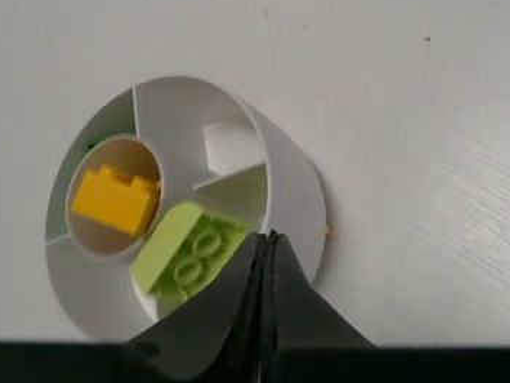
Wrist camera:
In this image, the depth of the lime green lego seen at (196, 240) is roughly 0.248 metres.
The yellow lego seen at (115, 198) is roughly 0.035 metres across.
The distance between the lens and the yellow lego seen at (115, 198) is 0.250 metres.
